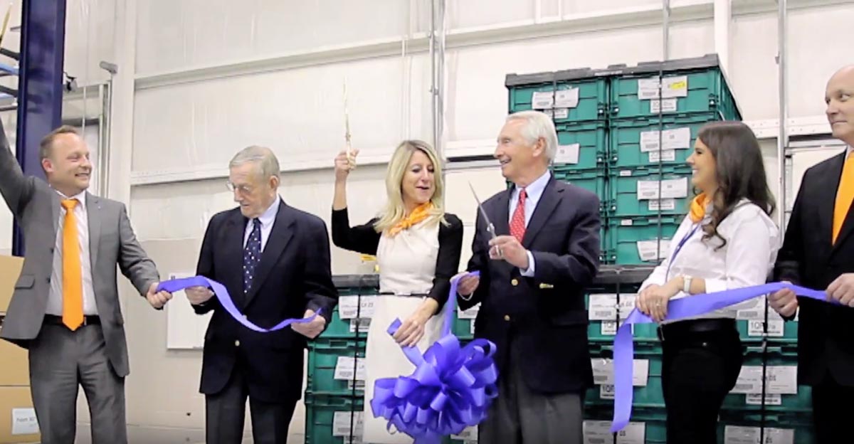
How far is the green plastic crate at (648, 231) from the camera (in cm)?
381.8
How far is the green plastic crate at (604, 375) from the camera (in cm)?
347.7
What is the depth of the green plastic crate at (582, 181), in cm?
392.4
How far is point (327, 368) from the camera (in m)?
4.207
